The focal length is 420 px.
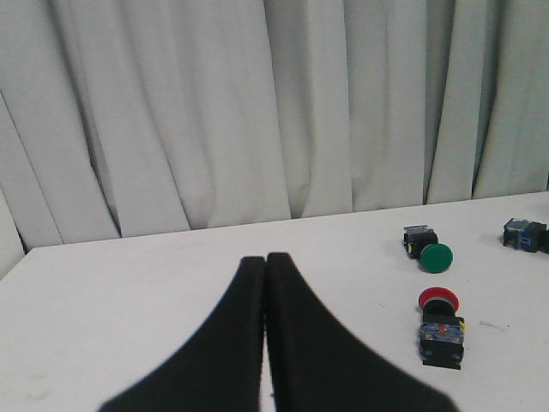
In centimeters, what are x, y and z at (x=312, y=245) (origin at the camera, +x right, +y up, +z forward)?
(5.4, -8.5, 60.5)

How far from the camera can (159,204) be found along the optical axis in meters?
0.665

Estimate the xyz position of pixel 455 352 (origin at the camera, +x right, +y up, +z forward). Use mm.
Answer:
(157, -144, 371)

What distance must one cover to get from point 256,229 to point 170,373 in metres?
0.608

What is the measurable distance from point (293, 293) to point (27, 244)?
0.720 meters

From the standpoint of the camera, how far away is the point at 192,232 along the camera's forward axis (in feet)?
2.258

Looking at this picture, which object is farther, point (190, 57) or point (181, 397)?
point (190, 57)

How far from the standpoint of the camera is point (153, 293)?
1.761 feet

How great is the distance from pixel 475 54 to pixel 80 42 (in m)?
0.536

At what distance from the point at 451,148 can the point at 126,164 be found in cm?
49.4

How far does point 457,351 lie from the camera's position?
0.370 m

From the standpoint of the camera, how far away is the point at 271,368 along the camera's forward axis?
98mm

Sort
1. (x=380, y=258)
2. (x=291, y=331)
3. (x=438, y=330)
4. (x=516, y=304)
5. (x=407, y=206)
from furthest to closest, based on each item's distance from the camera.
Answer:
(x=407, y=206), (x=380, y=258), (x=516, y=304), (x=438, y=330), (x=291, y=331)

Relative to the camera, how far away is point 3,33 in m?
0.550

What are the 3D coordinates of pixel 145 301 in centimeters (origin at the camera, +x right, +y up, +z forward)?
(-16.0, -14.2, 52.3)

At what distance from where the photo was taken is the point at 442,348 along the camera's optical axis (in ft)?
1.228

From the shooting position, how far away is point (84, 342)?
0.466 meters

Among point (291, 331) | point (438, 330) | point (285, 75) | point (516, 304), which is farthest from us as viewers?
point (285, 75)

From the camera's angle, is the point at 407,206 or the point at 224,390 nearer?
the point at 224,390

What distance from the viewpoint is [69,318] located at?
0.507m

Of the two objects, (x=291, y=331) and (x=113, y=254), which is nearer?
(x=291, y=331)

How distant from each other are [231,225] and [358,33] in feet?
1.153

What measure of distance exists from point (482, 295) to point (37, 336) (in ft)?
1.648
